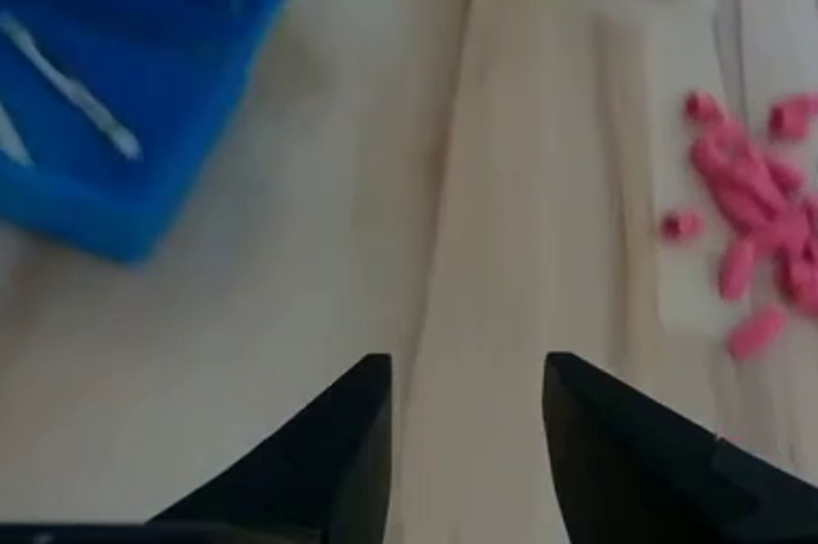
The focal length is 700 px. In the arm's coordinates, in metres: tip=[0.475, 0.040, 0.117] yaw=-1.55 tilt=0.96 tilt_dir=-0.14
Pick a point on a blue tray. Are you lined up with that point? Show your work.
Blue tray: at (146, 3)
Spot straight below the gripper: (355, 539)
Error right in the image ≈ -0.093 m
Error up in the image ≈ 0.182 m
Image right, in the arm's axes = (cos(yaw), sin(yaw)) = (cos(-1.55), sin(-1.55)) = (0.021, -1.000)
Image up, in the arm's axes = (-sin(yaw), cos(yaw)) = (1.000, 0.021)
Move = error right × image right + error up × image up = -0.093 × (0.021, -1.000) + 0.182 × (1.000, 0.021) = (0.180, 0.097) m
Target = tip + move = (0.475, 0.040) + (0.180, 0.097) = (0.655, 0.137) m
Distance to move = √(0.180² + 0.097²) = 0.204 m
Lined up (within 0.02 m)? 0.204 ≥ 0.02, so no
